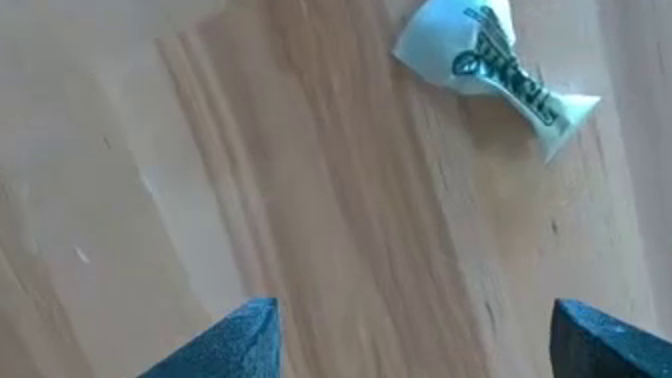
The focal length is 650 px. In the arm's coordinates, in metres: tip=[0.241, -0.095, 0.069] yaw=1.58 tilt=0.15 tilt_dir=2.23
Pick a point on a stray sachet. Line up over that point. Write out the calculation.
Stray sachet: at (457, 41)
Going straight down, the gripper lands at: (363, 199)
Error right in the image ≈ 0.023 m
Error up in the image ≈ 0.045 m
Image right, in the arm's axes = (cos(yaw), sin(yaw)) = (cos(1.58), sin(1.58)) = (-0.009, 1.000)
Image up, in the arm's axes = (-sin(yaw), cos(yaw)) = (-1.000, -0.009)
Move = error right × image right + error up × image up = 0.023 × (-0.009, 1.000) + 0.045 × (-1.000, -0.009) = (-0.045, 0.023) m
Target = tip + move = (0.241, -0.095) + (-0.045, 0.023) = (0.196, -0.072) m
Length of the move = √((-0.045)² + 0.023²) = 0.051 m
Already lined up (within 0.02 m)? 0.051 ≥ 0.02, so no
